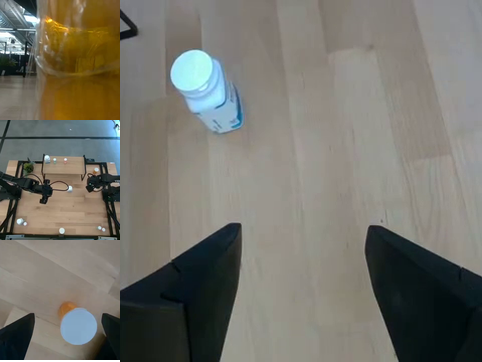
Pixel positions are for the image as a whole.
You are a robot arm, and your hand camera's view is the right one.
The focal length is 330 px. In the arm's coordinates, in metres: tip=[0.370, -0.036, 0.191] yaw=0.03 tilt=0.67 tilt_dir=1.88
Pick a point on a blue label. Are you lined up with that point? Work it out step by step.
Blue label: pixel (207, 92)
Spot straight below the gripper: (336, 266)
Gap right in the image ~ -0.096 m
Gap up in the image ~ 0.142 m
Image right, in the arm's axes = (cos(yaw), sin(yaw)) = (cos(0.03), sin(0.03)) = (1.000, 0.030)
Image up, in the arm's axes = (-sin(yaw), cos(yaw)) = (-0.030, 1.000)
Move = gap right * image right + gap up * image up = -0.096 * (1.000, 0.030) + 0.142 * (-0.030, 1.000) = (-0.100, 0.139) m
Target = tip + move = (0.370, -0.036) + (-0.100, 0.139) = (0.270, 0.103) m
Length of the move = sqrt((-0.100)**2 + 0.139**2) = 0.171 m
Lined up (within 0.02 m)? 0.171 >= 0.02, so no
